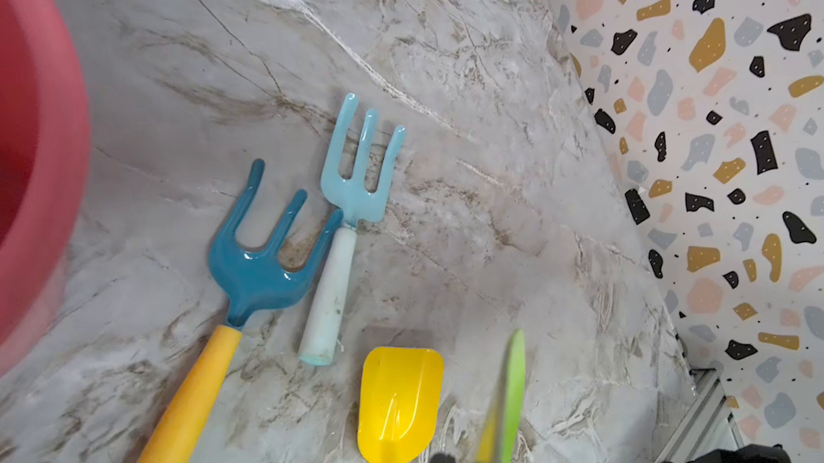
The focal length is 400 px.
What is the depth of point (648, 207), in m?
0.684
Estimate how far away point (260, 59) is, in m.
0.339
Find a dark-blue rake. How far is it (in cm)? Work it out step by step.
Location: (261, 259)
Edges: (230, 325), (300, 189)
Span in the image = sqrt((300 - 230)^2 + (325 - 189)^2) = 153 px
True span ≈ 10.9 cm
Depth = focal length * true span / span in the image = 400 * 10.9 / 153 = 28.5 cm
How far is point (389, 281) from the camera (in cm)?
36.6
